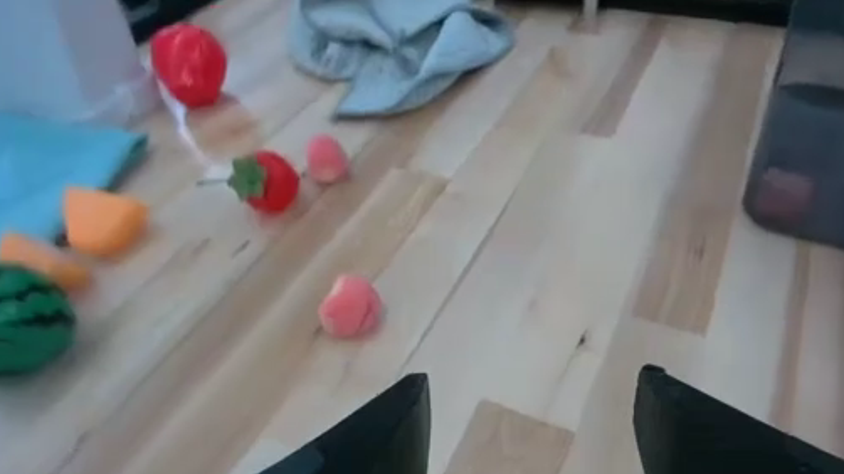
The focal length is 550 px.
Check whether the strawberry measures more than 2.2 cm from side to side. yes
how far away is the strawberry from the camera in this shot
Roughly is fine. About 34 cm.
